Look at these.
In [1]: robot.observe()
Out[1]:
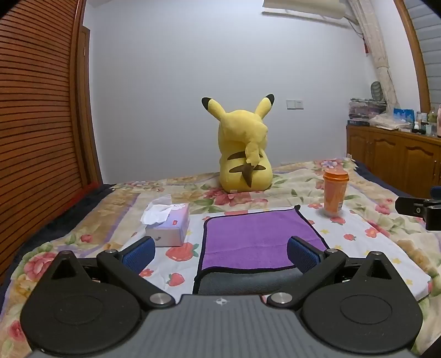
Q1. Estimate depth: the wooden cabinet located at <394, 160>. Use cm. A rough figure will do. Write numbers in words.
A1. One hundred seventeen centimetres

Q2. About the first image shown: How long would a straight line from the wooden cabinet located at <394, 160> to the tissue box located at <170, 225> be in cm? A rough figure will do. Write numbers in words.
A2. One hundred sixty-six centimetres

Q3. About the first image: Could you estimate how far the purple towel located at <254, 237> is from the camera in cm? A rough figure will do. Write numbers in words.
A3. Fifty centimetres

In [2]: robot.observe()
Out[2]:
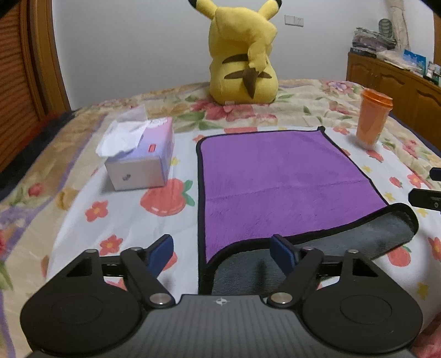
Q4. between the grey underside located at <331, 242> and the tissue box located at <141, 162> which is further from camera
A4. The tissue box

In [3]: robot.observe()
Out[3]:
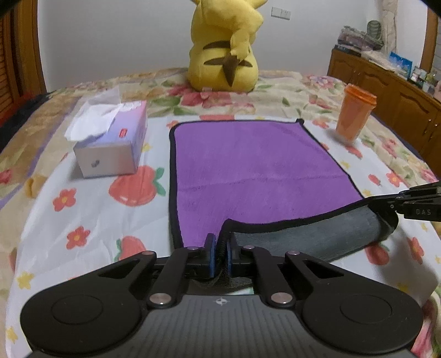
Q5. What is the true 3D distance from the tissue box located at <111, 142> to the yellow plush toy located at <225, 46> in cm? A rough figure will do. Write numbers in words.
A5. Forty-nine centimetres

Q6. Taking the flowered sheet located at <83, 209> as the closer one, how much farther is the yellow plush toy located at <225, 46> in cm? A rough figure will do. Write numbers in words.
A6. Twenty-nine centimetres

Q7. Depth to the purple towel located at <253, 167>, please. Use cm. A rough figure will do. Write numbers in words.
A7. Thirty centimetres

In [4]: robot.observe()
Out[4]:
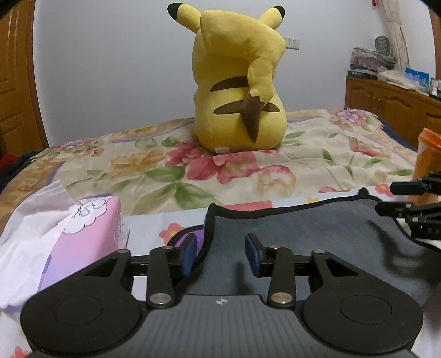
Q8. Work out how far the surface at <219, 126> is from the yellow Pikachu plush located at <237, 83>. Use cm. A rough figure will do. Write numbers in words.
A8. Eleven centimetres

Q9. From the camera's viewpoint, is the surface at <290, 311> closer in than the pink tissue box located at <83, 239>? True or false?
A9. True

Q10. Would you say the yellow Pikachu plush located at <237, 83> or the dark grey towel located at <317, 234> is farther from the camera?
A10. The yellow Pikachu plush

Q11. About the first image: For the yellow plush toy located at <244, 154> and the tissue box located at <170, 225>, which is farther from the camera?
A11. The yellow plush toy

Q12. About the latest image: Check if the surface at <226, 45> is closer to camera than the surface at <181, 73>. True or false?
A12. True

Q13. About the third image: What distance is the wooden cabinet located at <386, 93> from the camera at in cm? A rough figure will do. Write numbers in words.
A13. Ninety-nine centimetres

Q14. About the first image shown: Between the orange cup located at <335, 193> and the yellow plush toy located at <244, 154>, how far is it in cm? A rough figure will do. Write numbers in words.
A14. Forty-three centimetres

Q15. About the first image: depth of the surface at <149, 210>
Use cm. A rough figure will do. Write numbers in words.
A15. Fifty-three centimetres

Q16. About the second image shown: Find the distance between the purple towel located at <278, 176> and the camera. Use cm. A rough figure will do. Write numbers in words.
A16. Thirty-one centimetres

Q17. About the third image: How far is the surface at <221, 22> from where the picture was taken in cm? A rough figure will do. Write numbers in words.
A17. Forty-four centimetres

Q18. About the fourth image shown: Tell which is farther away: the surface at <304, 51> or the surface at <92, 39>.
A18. The surface at <304, 51>

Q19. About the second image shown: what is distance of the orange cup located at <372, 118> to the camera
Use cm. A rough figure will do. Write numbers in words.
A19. Thirty-four centimetres

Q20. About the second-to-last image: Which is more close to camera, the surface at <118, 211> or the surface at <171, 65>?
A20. The surface at <118, 211>

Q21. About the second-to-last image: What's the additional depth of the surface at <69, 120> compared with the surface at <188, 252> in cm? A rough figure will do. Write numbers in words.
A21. Thirty-one centimetres

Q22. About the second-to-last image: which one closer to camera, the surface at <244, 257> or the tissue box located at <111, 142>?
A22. The surface at <244, 257>

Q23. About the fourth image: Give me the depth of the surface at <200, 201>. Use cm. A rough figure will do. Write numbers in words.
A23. Thirty-two centimetres

